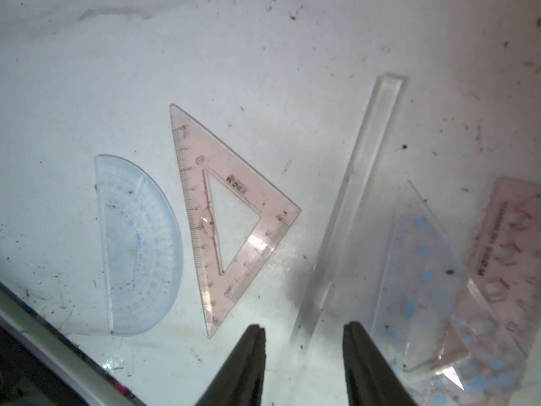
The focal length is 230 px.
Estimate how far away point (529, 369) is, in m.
0.098
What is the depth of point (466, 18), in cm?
9.1
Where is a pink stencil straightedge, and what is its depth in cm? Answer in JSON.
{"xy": [524, 252], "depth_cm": 9.4}
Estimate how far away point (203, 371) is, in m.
0.138
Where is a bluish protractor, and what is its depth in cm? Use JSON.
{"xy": [135, 244], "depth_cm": 14.0}
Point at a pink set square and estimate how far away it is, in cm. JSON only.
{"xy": [232, 172], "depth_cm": 12.0}
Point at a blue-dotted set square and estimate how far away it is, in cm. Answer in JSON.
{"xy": [419, 259], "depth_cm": 10.4}
